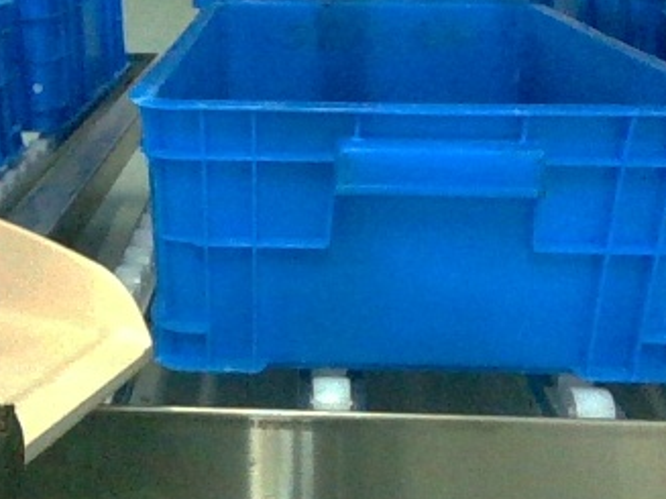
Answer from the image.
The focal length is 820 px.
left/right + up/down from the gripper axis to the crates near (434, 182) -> right by 74 millimeters, down by 122 millimeters
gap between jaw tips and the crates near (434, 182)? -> roughly 317 millimeters
